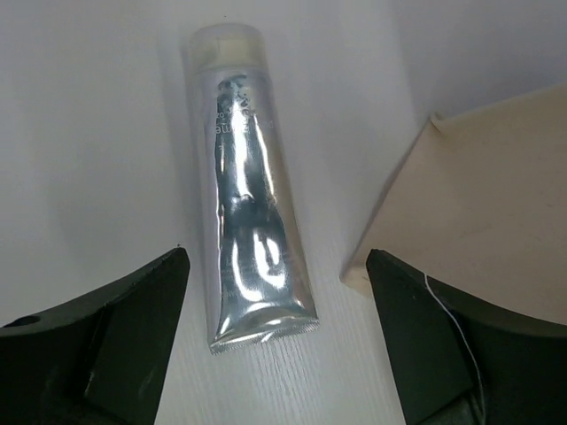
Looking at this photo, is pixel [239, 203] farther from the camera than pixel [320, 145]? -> Nope.
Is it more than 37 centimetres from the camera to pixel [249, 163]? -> Nope.
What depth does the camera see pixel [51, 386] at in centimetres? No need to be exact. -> About 6 centimetres.
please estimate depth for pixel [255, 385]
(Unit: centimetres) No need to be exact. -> About 23 centimetres.
